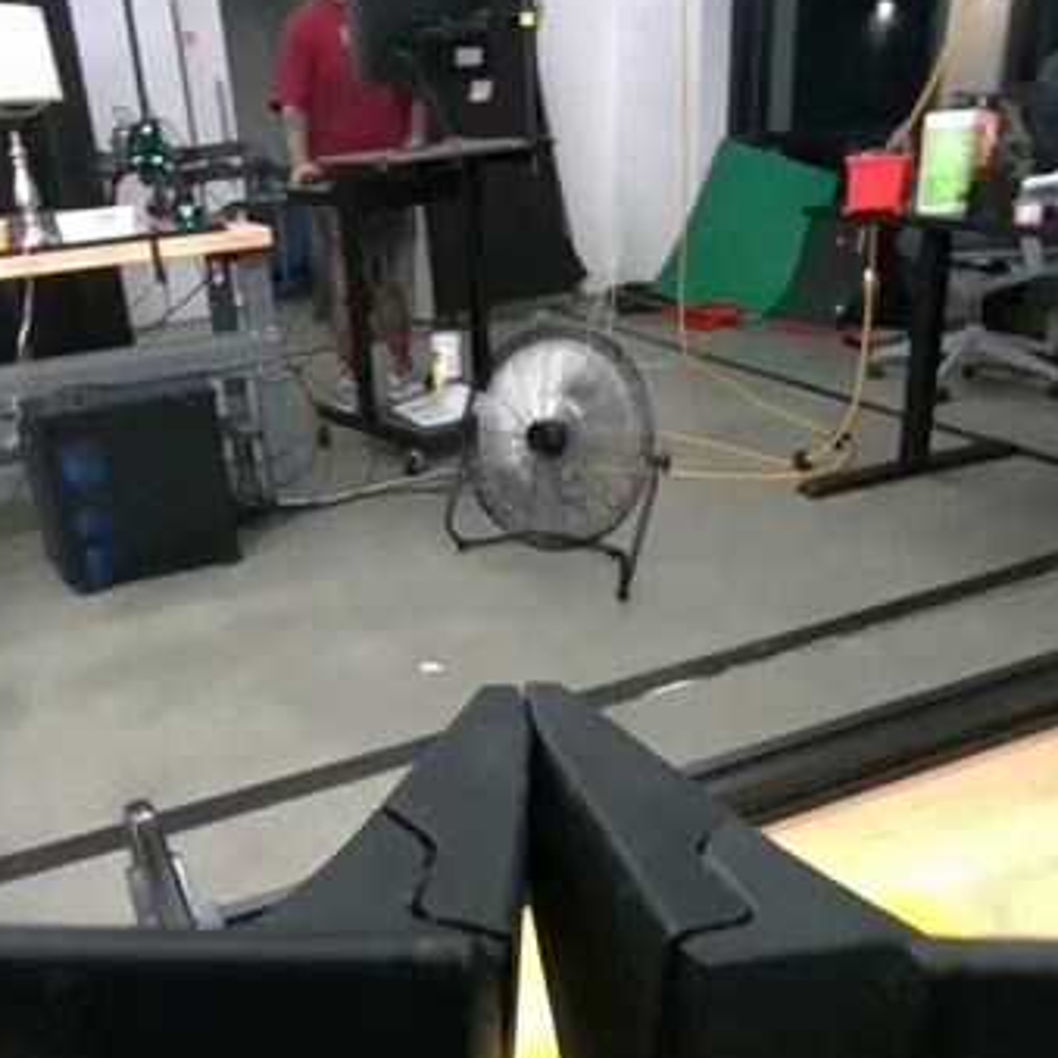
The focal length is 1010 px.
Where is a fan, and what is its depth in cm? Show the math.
Position in the image: (560, 460)
Endpoints: (535, 544), (600, 335)
Size in pixels = √((600 - 535)² + (544 - 335)²) = 219 px
True size ≈ 50.8 cm
Distance from the camera = focal length · true size / size in pixels = 1010 · 50.8 / 219 = 234.3 cm
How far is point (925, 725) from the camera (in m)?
0.38
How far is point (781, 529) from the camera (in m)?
2.56
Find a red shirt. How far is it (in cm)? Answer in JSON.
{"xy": [360, 117], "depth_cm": 308.9}
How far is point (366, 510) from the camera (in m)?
2.94
